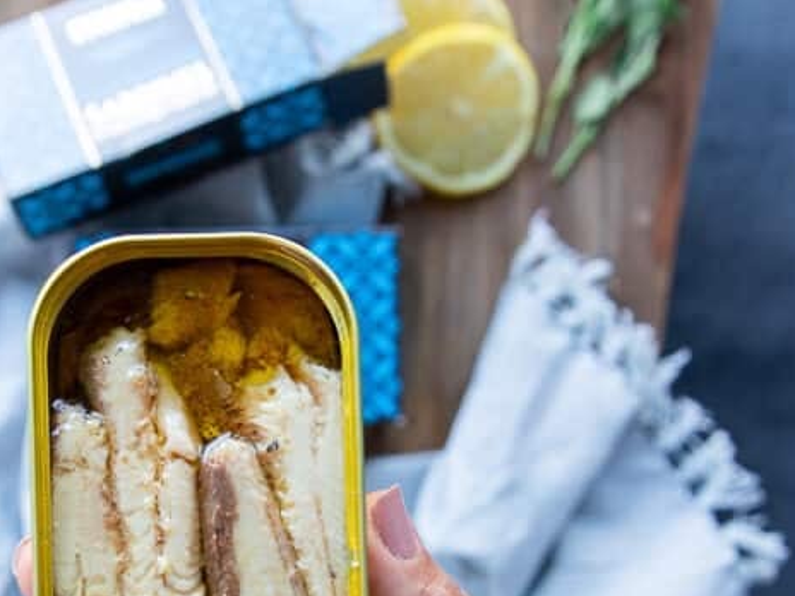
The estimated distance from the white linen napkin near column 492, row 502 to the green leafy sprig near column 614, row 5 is 14.2 cm.
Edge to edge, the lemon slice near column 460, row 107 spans 4.8 cm.
